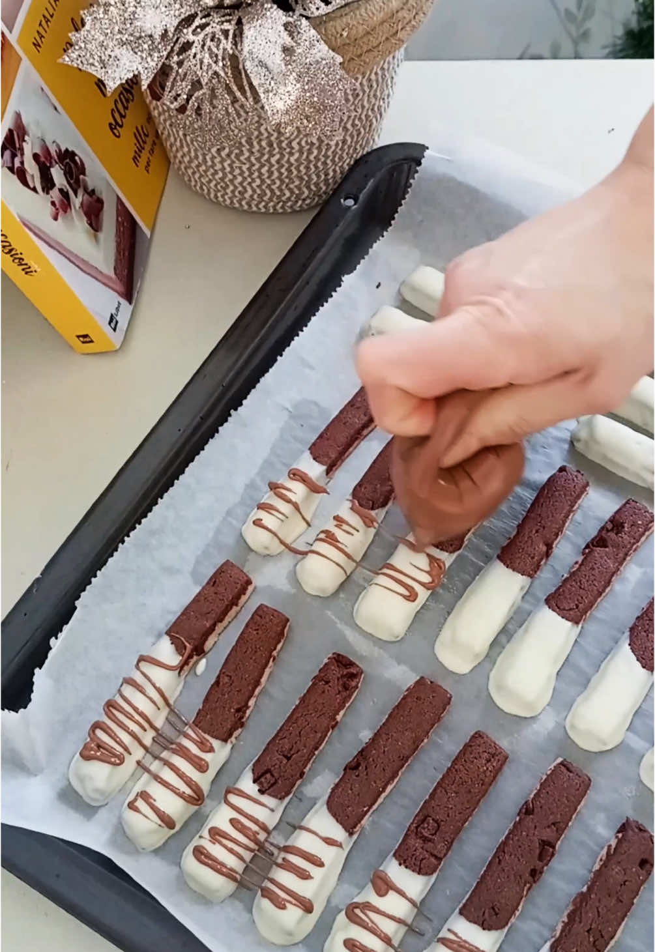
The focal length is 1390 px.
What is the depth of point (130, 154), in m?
0.746
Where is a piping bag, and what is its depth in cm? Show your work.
Location: (456, 483)
Edges: (422, 548), (487, 390)
Size in pixels = √((487 - 422)² + (548 - 390)²) = 171 px
True size ≈ 7.0 cm
Depth = focal length · true size / size in pixels = 1390 · 7.0 / 171 = 56.9 cm
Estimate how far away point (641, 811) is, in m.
0.662
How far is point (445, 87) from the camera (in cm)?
81.3
